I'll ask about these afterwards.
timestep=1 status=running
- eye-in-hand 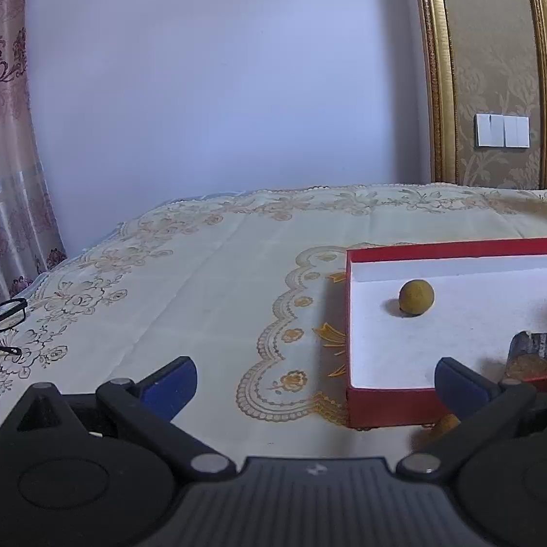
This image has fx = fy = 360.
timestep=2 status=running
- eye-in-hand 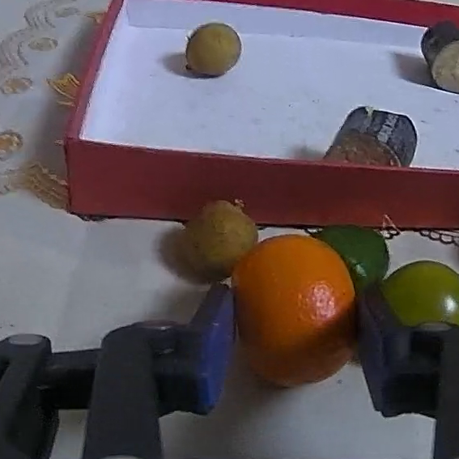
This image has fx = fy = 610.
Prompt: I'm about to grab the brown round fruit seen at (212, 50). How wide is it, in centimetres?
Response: 3.0 cm

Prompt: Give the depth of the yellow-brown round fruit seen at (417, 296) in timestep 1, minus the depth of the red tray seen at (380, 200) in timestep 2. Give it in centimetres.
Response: 5.4 cm

